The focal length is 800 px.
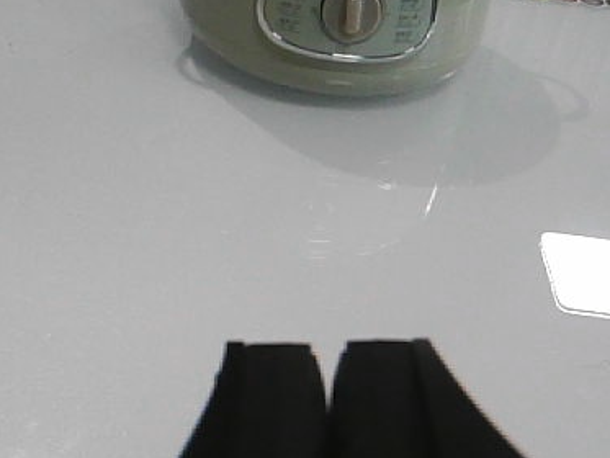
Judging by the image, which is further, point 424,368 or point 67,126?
point 67,126

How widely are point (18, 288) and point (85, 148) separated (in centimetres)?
13.1

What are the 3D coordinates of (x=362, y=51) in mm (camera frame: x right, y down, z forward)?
(39, -121, 543)

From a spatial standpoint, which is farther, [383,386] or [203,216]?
[203,216]

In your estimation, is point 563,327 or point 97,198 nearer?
point 563,327

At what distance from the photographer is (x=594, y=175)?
565mm

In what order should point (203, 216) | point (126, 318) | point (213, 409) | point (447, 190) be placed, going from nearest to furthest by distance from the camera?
1. point (213, 409)
2. point (126, 318)
3. point (203, 216)
4. point (447, 190)

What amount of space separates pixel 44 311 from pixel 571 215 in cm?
32.8

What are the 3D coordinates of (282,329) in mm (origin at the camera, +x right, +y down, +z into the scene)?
(-12, 51, 414)

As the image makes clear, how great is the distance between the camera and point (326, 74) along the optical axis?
22.09 inches

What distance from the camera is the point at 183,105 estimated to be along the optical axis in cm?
57.4

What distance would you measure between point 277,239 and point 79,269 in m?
0.110

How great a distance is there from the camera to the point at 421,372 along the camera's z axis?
10.8cm

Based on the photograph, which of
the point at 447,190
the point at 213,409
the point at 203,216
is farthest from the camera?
the point at 447,190

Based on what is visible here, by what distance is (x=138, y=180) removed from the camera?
1.634 feet

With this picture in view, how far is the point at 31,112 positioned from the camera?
21.41 inches

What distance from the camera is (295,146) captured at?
549 millimetres

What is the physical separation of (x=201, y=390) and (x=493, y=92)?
38.2 cm

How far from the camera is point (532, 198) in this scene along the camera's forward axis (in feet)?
1.748

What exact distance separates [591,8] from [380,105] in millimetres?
338

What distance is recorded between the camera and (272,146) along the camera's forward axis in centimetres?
54.6

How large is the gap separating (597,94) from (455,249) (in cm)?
27.2

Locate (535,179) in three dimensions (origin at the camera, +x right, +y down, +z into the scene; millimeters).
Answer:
(159, -34, 552)
